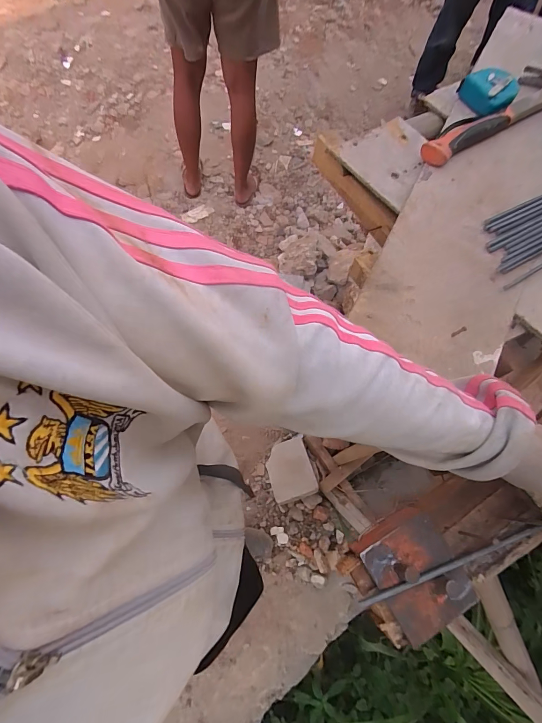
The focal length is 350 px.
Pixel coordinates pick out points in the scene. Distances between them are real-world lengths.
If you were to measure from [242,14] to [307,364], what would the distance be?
1302 millimetres

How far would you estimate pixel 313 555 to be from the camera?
1.218 meters

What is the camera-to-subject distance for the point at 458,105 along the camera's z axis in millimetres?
625

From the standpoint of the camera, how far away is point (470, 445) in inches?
11.37

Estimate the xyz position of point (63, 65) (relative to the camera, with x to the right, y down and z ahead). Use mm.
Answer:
(-1125, -1607, 1954)

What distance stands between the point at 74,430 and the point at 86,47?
2.695 meters

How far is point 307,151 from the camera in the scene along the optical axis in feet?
6.473

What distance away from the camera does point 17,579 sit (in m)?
0.124

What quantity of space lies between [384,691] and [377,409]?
156.0cm

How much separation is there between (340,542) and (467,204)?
1.135 metres

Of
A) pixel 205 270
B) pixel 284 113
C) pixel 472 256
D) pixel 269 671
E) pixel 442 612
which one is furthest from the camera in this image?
pixel 284 113

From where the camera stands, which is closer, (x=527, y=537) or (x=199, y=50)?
(x=527, y=537)

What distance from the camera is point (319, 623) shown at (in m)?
1.171

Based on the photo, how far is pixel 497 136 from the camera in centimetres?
60.2

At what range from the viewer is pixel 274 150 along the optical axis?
1.969m

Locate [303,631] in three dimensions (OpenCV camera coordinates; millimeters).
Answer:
(110, 920, 1154)

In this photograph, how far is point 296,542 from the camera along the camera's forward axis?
4.051ft

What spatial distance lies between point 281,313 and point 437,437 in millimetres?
171

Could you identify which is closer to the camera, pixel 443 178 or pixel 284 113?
pixel 443 178

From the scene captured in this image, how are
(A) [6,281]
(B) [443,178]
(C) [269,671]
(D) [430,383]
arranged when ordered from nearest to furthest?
(A) [6,281] < (D) [430,383] < (B) [443,178] < (C) [269,671]

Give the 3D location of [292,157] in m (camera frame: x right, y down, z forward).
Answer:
(0.119, -1.110, 1.924)

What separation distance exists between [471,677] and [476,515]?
1157mm

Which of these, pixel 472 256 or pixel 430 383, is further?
pixel 472 256
